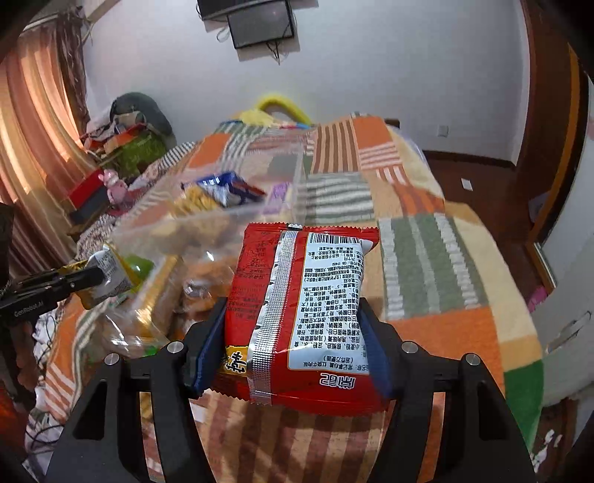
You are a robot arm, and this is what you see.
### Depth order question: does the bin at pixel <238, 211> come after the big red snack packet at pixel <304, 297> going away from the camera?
Yes.

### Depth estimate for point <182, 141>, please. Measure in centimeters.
Close to 162.5 cm.

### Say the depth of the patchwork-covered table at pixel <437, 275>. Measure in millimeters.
Roughly 179 mm.

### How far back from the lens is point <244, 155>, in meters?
Around 0.623 m.

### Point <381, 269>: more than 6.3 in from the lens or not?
Yes.

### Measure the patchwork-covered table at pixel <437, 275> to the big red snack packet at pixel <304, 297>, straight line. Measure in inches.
~6.0 in

